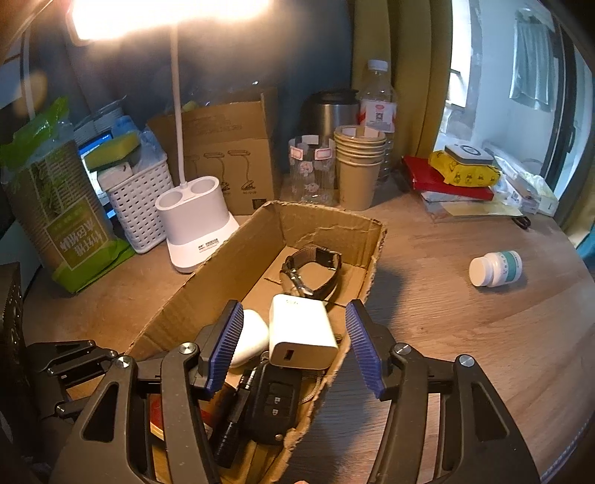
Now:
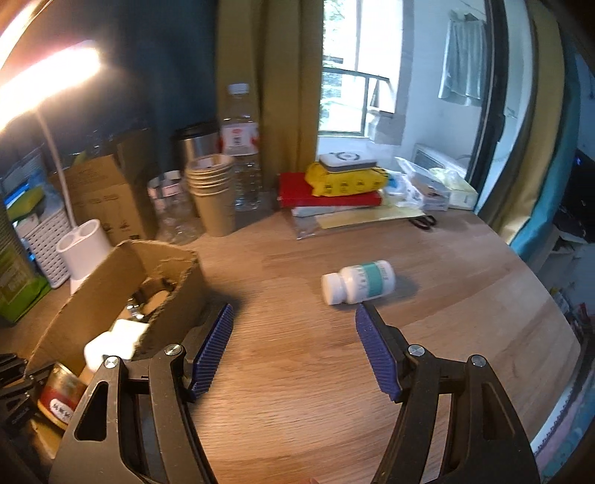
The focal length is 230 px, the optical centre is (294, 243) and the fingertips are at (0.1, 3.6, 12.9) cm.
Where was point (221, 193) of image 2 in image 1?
[374, 165]
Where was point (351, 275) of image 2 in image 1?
[496, 260]
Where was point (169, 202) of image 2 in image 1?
[317, 166]
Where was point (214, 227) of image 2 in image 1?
[356, 200]
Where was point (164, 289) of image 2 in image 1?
[314, 261]
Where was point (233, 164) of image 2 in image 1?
[385, 138]
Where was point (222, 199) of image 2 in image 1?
[373, 172]
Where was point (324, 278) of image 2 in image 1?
[474, 261]
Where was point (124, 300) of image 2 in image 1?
[259, 272]
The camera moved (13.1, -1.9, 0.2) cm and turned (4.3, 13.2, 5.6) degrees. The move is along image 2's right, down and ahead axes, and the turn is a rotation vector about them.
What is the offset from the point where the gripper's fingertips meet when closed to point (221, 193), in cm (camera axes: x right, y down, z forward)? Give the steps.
In image 1: (374, 165)
Lens distortion: too large to triangulate
Depth: about 30.5 cm
Right of the camera: about -10.3 cm
Down from the camera: about -7.1 cm
Offset = (right, down, depth) - fingertips = (-10.3, -7.1, 30.5) - (0.1, 3.6, 12.9) = (-10.4, -10.7, 17.6) cm
Between the fingers? no
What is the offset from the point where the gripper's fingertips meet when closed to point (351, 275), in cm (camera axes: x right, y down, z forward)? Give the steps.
In image 1: (496, 260)
Lens distortion: too large to triangulate
Depth: about 23.8 cm
Right of the camera = (x - centre x) * depth / focal length = (351 - 294) * 23.8 / 230 = 5.9 cm
Down from the camera = (y - centre y) * depth / focal length = (275 - 243) * 23.8 / 230 = 3.3 cm
Offset = (right, down, depth) - fingertips = (5.9, 3.3, 23.8) - (0.1, 3.6, 12.9) = (5.8, -0.3, 10.9) cm
Between the fingers? no
